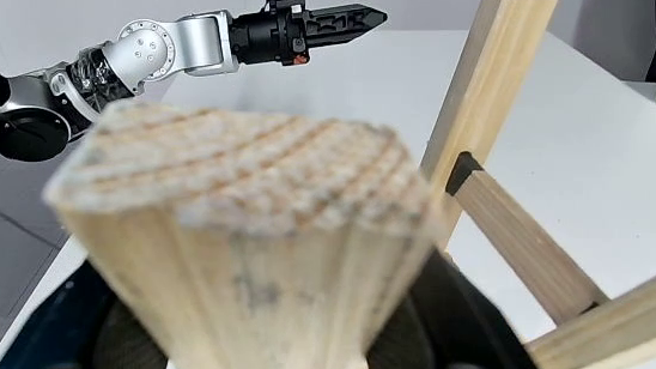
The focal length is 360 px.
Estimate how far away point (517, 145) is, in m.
0.484
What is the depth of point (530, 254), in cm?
18.6
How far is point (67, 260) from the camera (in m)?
0.366
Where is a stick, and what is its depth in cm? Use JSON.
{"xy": [263, 240], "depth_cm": 5.6}
